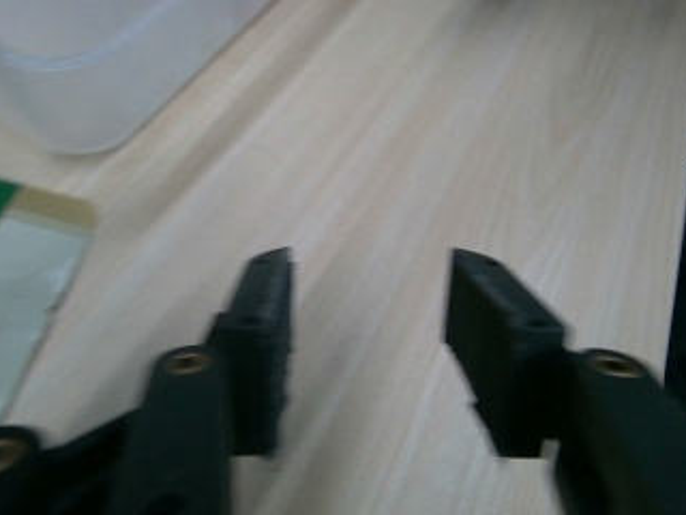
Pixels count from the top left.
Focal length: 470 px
Question: Camera distance of the point at [431, 342] in mm? Digits only.
Answer: 165

Question: What's the depth to the point at [659, 348] in mm? Digits only.
Answer: 185

Question: How far does the camera sit from the point at [395, 286] in mm? Digits only.
Answer: 171

